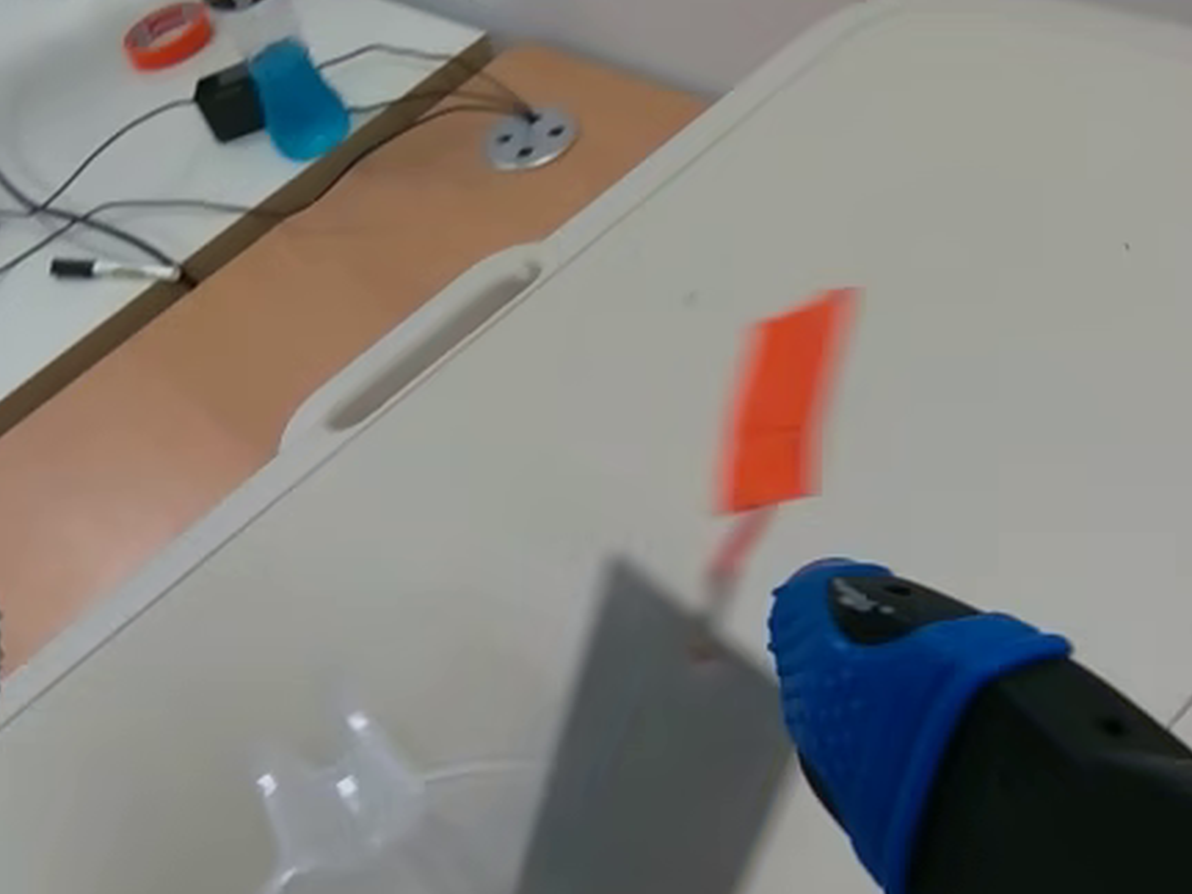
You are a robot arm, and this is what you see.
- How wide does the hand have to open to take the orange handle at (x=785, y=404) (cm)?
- Around 3.0 centimetres, I'd say.
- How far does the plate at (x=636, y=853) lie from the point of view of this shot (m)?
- Its depth is about 0.182 metres.
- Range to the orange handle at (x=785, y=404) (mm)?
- 350 millimetres from the camera.
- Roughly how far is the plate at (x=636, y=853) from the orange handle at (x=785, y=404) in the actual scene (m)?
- Approximately 0.209 metres.
